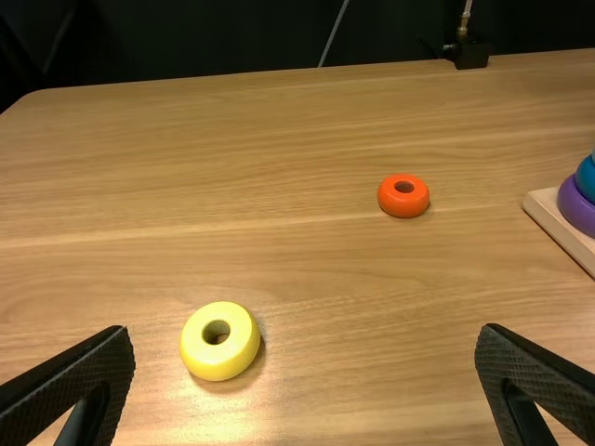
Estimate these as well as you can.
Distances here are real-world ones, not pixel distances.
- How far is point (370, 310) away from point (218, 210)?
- Approximately 16.4 centimeters.
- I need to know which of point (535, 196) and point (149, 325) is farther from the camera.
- Point (535, 196).
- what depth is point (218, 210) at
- Approximately 32.9 centimeters.
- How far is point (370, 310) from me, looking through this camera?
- Approximately 24.4 centimeters.
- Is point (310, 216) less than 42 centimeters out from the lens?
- Yep.
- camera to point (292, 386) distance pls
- Approximately 21.0 centimeters.
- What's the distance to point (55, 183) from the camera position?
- Approximately 37.7 centimeters.
